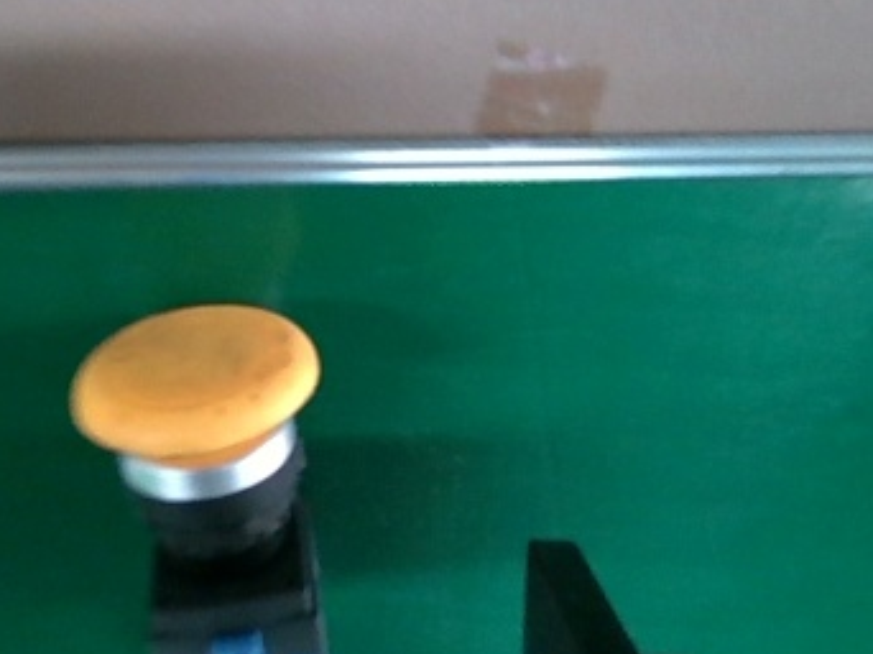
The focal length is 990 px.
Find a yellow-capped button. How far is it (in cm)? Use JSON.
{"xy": [187, 387], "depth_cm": 16.3}
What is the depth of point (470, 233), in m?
0.178
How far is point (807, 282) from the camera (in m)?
0.185
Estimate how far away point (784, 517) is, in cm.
19.9
